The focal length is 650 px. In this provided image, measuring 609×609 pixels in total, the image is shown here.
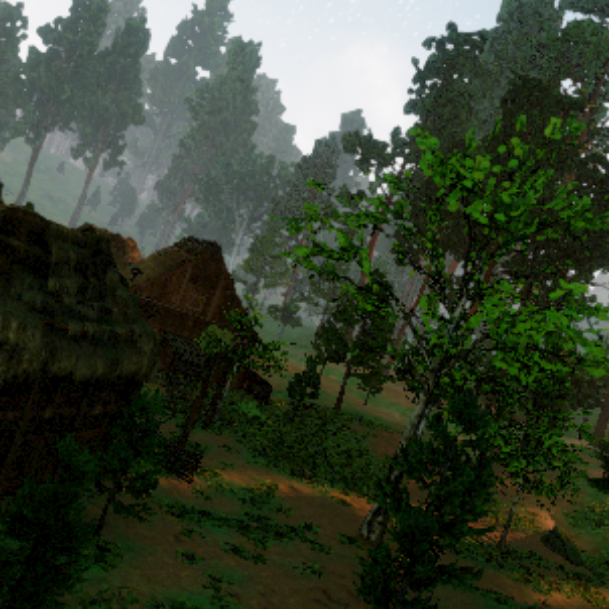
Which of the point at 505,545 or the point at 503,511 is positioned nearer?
the point at 505,545

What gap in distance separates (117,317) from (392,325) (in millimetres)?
23825

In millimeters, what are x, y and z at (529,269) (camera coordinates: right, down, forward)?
(19634, -3039, 55391)

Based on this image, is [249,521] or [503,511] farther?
[503,511]

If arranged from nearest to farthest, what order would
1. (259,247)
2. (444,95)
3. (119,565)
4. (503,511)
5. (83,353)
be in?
1. (119,565)
2. (83,353)
3. (503,511)
4. (444,95)
5. (259,247)

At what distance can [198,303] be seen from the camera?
39.2 m

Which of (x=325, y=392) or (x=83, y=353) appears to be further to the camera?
(x=325, y=392)

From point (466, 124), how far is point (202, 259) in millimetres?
37416

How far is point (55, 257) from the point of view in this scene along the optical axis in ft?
51.7

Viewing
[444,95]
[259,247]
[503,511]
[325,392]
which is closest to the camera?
[503,511]

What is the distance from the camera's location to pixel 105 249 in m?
18.0

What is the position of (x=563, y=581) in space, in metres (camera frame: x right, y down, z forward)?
(9.78, 10.45, 23.85)

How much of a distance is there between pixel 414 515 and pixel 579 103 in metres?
52.1

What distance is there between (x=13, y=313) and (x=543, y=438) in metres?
19.3

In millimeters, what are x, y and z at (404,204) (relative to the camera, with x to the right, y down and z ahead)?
(3843, -3795, 24499)

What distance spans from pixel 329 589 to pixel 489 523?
13610 mm

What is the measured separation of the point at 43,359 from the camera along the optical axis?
14.3 meters

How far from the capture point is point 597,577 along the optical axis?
2637 centimetres

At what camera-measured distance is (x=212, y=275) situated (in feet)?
129

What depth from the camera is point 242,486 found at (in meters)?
22.5

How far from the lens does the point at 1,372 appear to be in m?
13.5

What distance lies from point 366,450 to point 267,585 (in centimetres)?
1688

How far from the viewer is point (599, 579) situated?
25.9 metres
